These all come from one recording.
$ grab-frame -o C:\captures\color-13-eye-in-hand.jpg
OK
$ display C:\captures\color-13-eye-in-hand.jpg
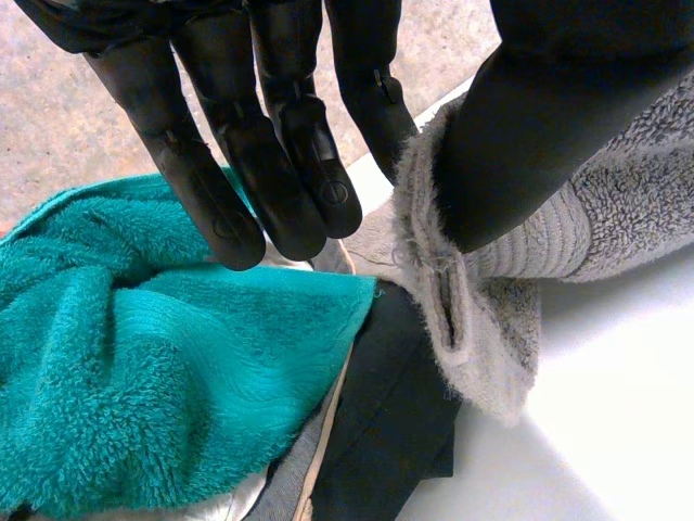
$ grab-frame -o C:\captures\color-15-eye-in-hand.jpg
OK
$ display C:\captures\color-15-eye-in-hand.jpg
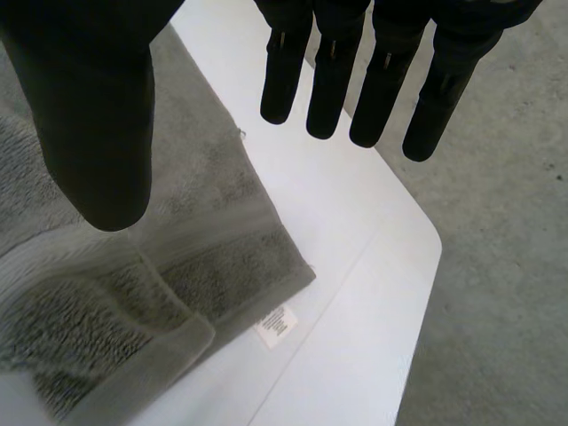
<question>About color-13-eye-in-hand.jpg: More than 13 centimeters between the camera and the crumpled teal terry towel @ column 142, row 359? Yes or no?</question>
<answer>Yes</answer>
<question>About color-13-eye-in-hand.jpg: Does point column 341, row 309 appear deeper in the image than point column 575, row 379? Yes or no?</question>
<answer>Yes</answer>
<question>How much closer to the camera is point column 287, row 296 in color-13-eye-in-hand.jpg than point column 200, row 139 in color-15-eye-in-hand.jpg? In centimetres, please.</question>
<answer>11.2 centimeters</answer>
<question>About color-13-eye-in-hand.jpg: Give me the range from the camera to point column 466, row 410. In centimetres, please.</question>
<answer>19.8 centimeters</answer>
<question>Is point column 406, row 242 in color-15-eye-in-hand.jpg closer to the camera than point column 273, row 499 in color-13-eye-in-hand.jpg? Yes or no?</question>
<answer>No</answer>
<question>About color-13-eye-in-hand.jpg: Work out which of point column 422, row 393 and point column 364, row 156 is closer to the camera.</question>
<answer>Point column 422, row 393</answer>
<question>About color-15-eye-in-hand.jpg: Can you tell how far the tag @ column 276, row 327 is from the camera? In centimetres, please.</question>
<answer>30.3 centimeters</answer>
